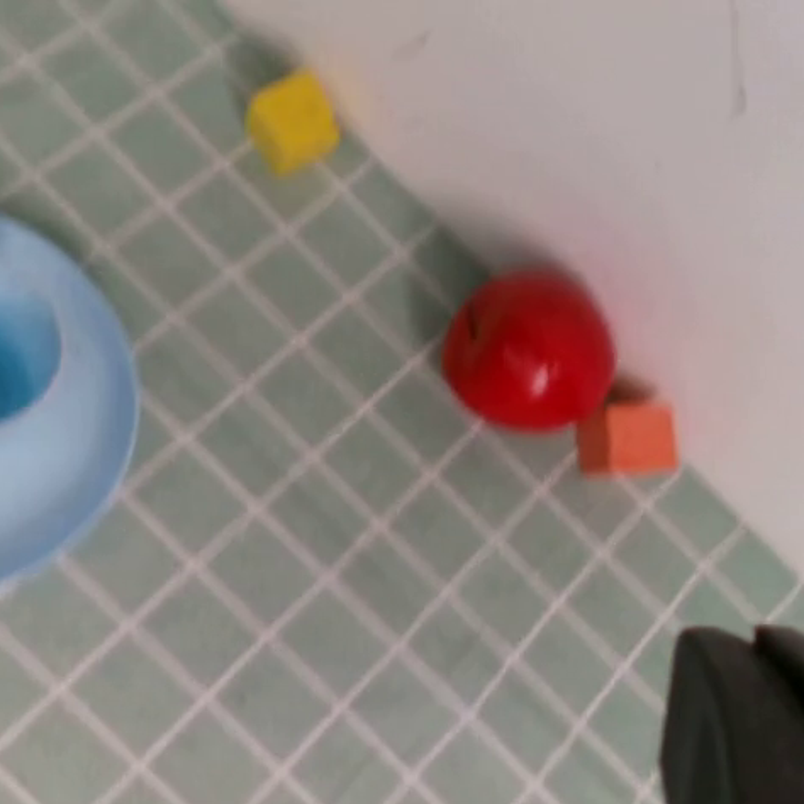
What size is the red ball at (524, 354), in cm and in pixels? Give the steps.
Real size ≈ 7.9 cm
Edge pixels: (454, 390), (601, 317)
Size in pixels = √((601 − 454)² + (390 − 317)²) = 164 px
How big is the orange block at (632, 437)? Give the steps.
Real size ≈ 4.8 cm
Edge pixels: (577, 437), (674, 437)
Size in pixels = 674 − 577 = 97 px
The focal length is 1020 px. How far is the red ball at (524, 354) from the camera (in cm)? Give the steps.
Depth = focal length × real size ÷ size in pixels = 1020 × 7.9 ÷ 164 = 49.1 cm
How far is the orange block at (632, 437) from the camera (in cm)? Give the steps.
Depth = focal length × real size ÷ size in pixels = 1020 × 4.8 ÷ 97 = 50.5 cm
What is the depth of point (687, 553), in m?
0.566
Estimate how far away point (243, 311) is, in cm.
51.2
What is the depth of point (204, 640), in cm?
46.7
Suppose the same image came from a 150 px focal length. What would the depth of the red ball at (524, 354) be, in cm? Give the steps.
Depth = focal length × real size ÷ size in pixels = 150 × 7.9 ÷ 164 = 7.2 cm
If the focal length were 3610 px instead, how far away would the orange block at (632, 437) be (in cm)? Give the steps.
Depth = focal length × real size ÷ size in pixels = 3610 × 4.8 ÷ 97 = 178.6 cm
